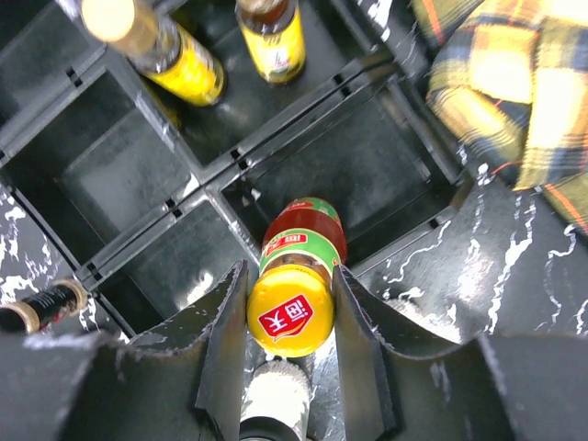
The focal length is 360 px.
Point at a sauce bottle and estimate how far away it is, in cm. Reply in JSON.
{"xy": [163, 52], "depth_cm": 21.3}
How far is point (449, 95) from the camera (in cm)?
28.2
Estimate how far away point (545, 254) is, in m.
0.329
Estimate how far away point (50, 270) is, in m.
0.384
